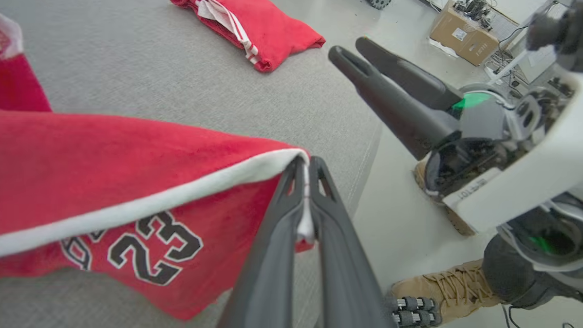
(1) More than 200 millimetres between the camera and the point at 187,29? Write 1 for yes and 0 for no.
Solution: 1
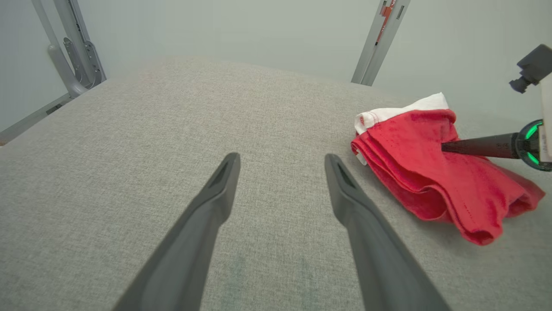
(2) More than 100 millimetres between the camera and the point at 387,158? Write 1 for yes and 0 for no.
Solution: 1
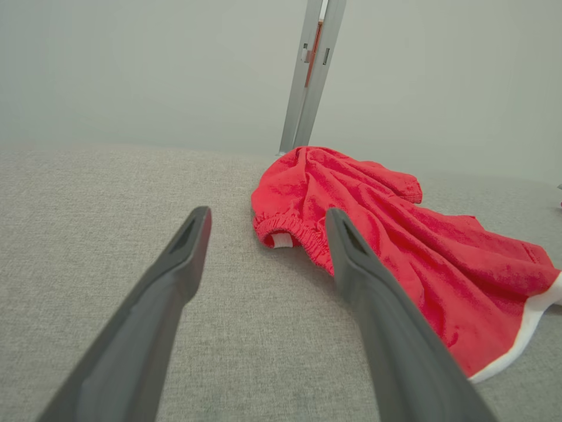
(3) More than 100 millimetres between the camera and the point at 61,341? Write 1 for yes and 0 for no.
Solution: 1
